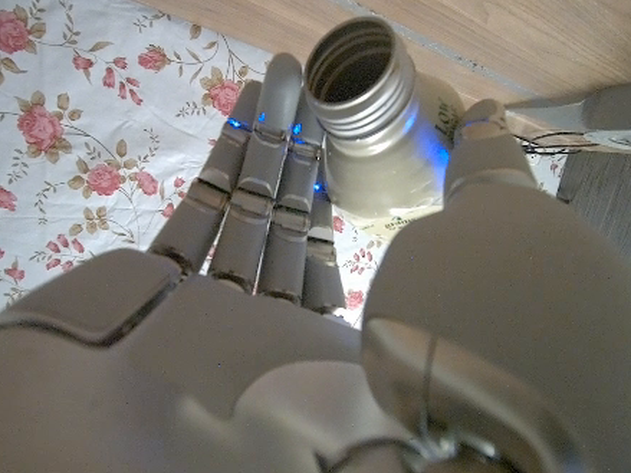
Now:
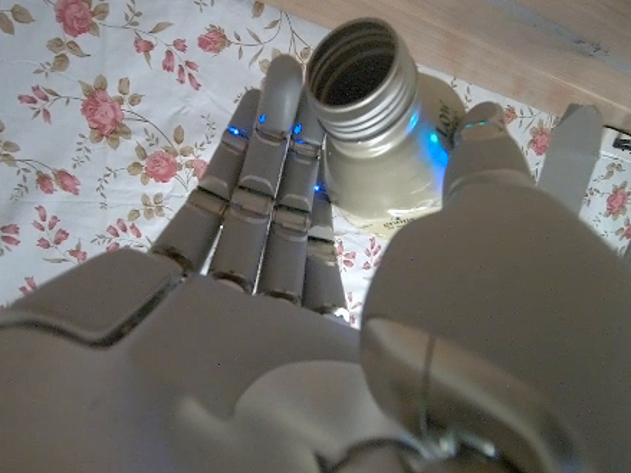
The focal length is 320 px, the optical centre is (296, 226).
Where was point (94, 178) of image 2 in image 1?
[31, 194]
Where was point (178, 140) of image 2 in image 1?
[121, 153]
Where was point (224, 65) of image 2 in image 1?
[166, 82]
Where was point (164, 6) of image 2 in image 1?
[103, 26]
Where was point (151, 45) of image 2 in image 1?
[91, 62]
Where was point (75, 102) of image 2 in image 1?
[11, 118]
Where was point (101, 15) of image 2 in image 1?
[38, 33]
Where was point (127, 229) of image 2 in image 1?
[69, 244]
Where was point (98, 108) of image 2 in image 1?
[36, 123]
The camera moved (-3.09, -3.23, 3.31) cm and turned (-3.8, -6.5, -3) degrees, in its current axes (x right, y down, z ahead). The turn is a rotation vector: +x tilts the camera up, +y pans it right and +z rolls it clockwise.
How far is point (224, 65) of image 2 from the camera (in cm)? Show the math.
Same point in image 1: (166, 82)
Lens distortion: small, but non-square pixels can throw off triangulation
Depth ≈ 50.5 cm
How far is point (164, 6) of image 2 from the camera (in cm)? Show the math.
Same point in image 1: (103, 26)
Lens distortion: small, but non-square pixels can throw off triangulation
Depth ≈ 46.0 cm
